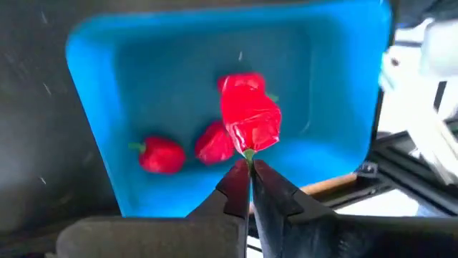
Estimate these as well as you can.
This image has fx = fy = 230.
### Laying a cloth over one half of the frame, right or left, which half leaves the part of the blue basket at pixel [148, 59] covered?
left

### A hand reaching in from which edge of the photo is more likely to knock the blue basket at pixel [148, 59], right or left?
left

